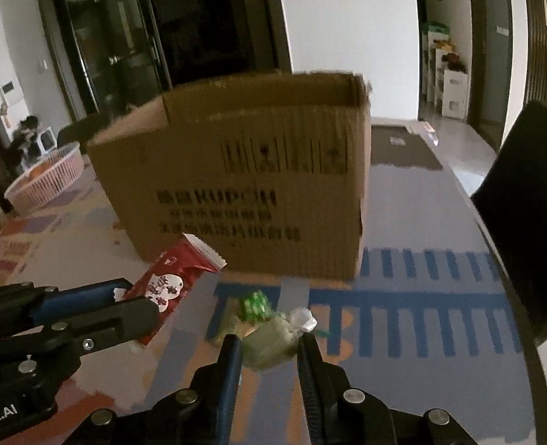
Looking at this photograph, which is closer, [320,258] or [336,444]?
[336,444]

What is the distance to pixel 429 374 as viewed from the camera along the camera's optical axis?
0.165 m

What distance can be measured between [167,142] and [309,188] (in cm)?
10.6

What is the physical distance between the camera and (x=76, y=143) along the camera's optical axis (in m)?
0.647

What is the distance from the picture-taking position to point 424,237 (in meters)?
0.279

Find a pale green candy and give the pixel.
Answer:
(271, 339)

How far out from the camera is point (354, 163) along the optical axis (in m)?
0.172

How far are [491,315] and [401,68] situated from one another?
129.5 centimetres

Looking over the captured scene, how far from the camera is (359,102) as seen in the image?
23.4 centimetres

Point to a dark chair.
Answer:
(543, 224)

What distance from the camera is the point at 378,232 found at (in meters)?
0.294

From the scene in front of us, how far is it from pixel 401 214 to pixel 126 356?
12.86 inches

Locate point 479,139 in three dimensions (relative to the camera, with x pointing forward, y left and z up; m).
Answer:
(2.346, -2.136, 0.960)

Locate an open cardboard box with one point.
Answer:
(246, 186)

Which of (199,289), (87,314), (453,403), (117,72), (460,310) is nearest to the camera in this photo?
(87,314)

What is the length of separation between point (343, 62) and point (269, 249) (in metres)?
1.258

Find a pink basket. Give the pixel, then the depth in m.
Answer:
(46, 174), 0.515 m

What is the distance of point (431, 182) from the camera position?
0.362 metres

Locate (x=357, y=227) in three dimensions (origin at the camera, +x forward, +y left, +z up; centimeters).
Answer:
(20.3, -6.1, -0.2)

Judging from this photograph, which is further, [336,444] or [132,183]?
[132,183]

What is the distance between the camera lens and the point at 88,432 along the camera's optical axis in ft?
0.159
